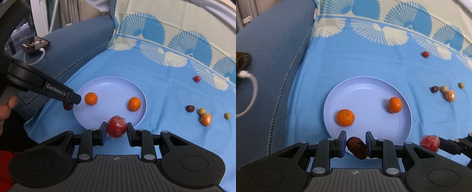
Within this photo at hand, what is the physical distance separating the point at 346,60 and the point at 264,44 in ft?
0.817

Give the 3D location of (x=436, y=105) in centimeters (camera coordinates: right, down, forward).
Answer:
(25.1, 2.7, 32.4)

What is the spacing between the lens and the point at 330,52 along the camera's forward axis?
0.396 meters

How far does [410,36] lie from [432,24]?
162mm

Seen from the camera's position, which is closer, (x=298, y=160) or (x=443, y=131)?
(x=298, y=160)

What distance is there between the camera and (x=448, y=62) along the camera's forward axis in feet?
1.555

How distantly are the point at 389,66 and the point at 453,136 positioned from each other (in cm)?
30.5

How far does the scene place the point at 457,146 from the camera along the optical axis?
0.379 feet

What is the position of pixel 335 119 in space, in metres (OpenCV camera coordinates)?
(-0.039, 0.050, 0.259)

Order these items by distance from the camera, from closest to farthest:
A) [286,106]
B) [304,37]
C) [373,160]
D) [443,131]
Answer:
[373,160], [286,106], [443,131], [304,37]

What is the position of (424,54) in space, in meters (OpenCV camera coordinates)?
(0.293, -0.179, 0.443)

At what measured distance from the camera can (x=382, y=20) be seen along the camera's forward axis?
1.647 feet

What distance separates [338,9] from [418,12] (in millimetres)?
381

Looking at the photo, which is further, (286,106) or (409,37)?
(409,37)

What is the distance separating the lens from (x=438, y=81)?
1.264ft

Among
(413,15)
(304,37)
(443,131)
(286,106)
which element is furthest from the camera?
(413,15)

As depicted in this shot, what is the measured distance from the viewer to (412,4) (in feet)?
1.410

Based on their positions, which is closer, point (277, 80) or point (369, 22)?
point (277, 80)

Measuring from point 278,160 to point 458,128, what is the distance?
442 millimetres

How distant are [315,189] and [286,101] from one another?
260mm

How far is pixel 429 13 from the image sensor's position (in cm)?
44.8

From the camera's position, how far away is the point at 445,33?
0.512m

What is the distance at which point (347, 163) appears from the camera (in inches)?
8.61
